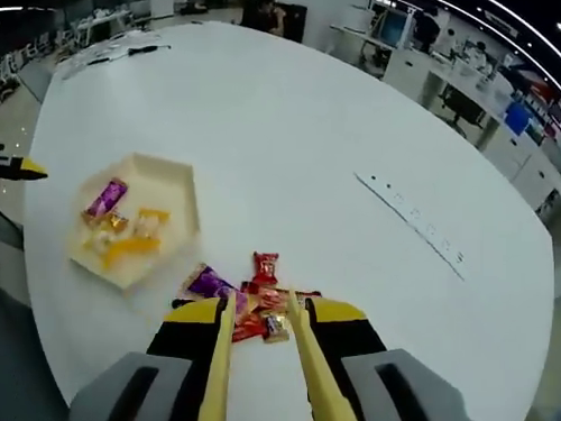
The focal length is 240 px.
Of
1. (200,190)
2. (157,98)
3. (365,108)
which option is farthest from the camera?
(365,108)

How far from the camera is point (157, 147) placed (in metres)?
0.39

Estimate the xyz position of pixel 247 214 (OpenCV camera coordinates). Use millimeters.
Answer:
(-47, 7, 332)

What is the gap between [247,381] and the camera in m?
0.20

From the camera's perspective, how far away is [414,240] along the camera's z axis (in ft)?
1.15

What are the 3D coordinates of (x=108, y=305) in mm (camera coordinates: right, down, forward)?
(-207, 122, 217)

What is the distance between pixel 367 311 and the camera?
0.888 feet

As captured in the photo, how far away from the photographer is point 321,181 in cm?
39.6

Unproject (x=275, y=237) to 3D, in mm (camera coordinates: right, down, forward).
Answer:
(-7, 36, 319)

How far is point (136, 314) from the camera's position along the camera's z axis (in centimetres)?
22.1

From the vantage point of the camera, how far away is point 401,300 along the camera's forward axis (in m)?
0.28

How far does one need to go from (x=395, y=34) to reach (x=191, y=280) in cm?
244.3

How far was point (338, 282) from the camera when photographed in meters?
0.29

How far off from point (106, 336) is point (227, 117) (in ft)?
1.51

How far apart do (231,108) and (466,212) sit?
58.9 centimetres

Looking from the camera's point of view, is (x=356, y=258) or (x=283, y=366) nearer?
(x=283, y=366)

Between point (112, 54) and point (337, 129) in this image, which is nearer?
point (337, 129)

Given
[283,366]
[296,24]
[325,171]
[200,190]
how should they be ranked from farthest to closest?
1. [296,24]
2. [325,171]
3. [200,190]
4. [283,366]

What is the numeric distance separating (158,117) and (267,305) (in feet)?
1.47

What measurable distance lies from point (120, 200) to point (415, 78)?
2.29 metres

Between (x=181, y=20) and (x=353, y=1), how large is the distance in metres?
3.88

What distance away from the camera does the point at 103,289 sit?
22.7 cm

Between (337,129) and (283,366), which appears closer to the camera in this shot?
(283,366)
